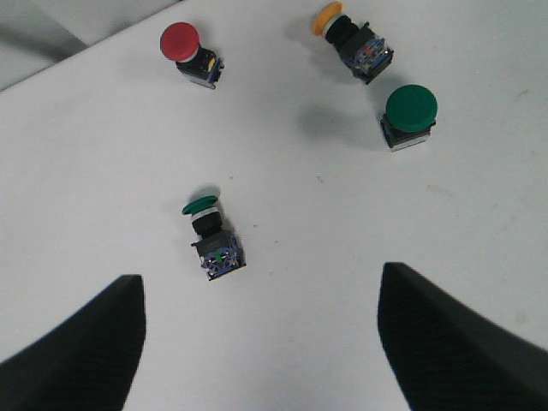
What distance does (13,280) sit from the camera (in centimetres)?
48.6

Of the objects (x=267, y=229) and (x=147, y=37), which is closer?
(x=267, y=229)

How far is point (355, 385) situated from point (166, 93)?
35.6 cm

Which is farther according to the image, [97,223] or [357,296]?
[97,223]

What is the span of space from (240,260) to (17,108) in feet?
1.147

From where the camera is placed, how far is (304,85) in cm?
43.7

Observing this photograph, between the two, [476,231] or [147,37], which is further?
[147,37]

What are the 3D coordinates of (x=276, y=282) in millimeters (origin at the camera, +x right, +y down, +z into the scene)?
(3, 94, 409)

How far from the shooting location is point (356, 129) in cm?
41.5

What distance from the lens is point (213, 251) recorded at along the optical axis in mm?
397

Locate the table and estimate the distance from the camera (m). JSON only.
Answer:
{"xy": [190, 56], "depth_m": 0.396}

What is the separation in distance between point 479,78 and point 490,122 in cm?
4.4

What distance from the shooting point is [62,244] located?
0.477m

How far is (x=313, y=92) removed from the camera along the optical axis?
1.420ft

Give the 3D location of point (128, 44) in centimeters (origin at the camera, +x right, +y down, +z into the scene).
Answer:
(-17.2, -16.7, 49.7)

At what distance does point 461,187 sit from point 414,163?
0.046 meters

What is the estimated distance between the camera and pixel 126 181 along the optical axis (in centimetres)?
46.9

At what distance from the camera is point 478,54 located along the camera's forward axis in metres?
0.401
